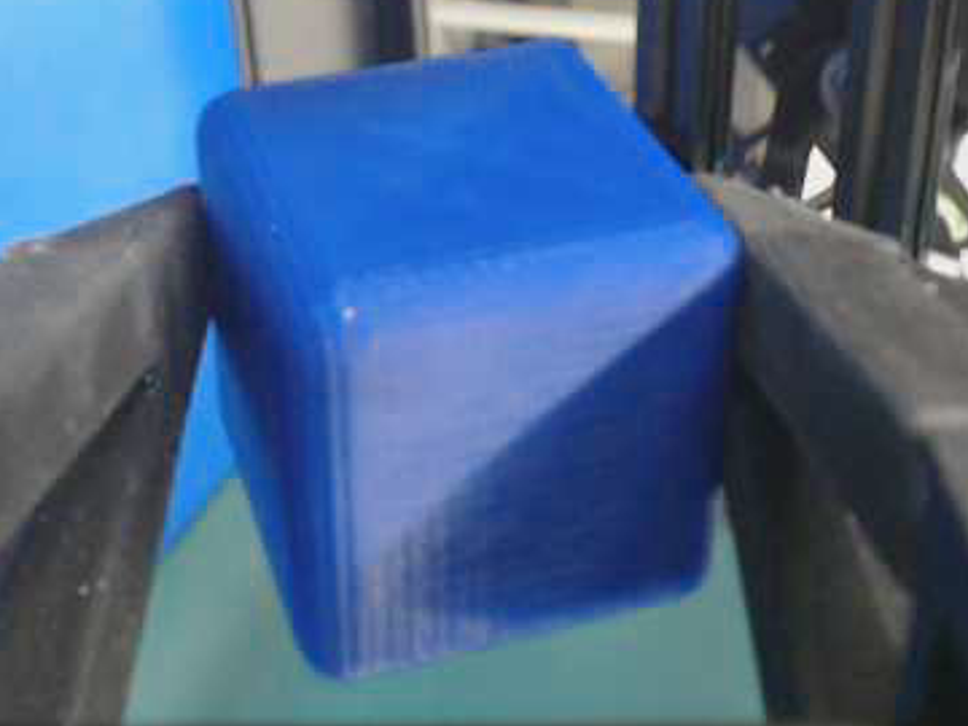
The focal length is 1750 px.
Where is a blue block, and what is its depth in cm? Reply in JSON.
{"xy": [461, 350], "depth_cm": 13.9}
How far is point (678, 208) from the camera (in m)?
0.146
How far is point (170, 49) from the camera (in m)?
0.613
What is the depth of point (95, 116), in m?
0.574
